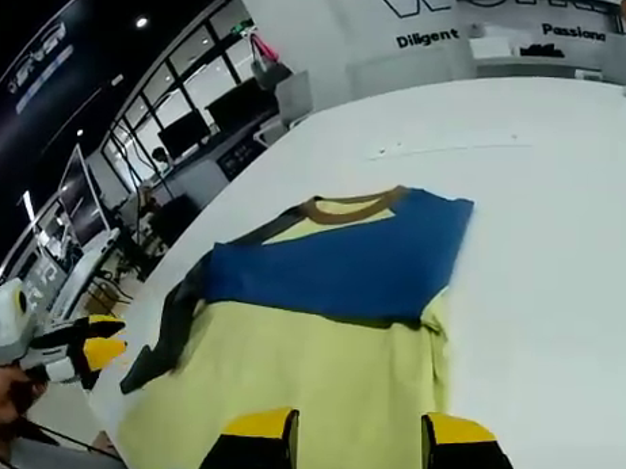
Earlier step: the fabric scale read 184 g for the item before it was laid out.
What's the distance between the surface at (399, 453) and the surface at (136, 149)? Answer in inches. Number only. 245.6
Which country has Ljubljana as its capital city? Ljubljana is the capital of Slovenia.
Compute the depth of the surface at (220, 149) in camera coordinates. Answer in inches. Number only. 83.3
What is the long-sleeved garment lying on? The garment is lying on a white table.
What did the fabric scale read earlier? 184 g
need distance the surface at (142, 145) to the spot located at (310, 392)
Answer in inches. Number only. 234.1
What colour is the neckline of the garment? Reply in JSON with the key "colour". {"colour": "brown"}
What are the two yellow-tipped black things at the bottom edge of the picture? They are the fingers of the gripper that the camera is mounted on.
